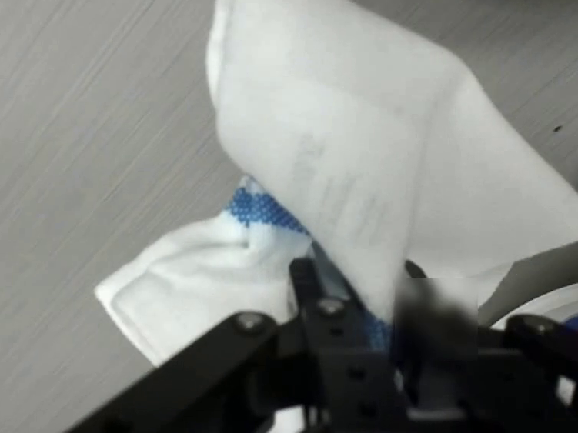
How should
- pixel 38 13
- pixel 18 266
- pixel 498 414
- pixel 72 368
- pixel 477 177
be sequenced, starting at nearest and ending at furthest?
pixel 498 414 → pixel 477 177 → pixel 38 13 → pixel 18 266 → pixel 72 368

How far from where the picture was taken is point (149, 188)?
15.42 inches

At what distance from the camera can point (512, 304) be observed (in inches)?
17.32

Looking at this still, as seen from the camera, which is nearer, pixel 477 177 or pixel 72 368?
pixel 477 177

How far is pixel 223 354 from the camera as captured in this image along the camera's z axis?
0.11 meters

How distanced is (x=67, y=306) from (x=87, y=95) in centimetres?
17.6

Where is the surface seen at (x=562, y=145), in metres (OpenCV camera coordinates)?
(0.179, -0.047, 0.388)

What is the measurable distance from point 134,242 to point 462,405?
34.1 cm

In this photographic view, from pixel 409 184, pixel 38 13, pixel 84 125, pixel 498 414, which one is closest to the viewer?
pixel 498 414

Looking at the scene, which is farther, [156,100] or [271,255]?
[156,100]

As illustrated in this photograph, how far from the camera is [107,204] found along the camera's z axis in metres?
0.40

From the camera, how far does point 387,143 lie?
14.8 centimetres

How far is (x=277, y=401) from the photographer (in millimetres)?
122

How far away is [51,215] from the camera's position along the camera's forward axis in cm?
39.8

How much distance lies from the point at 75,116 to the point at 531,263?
33.8cm

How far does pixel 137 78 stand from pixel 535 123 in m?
0.26

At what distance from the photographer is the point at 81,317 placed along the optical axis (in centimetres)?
44.3

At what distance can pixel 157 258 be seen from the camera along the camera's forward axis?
0.18 metres

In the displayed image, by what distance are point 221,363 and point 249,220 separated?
7.7 centimetres

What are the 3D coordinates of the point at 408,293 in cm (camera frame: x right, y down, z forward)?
(3.0, 1.9, 14.4)

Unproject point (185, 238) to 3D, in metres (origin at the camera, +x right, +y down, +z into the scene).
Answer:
(-0.034, 0.007, 0.184)

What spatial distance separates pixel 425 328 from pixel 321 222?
0.130 ft

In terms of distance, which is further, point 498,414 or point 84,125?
point 84,125
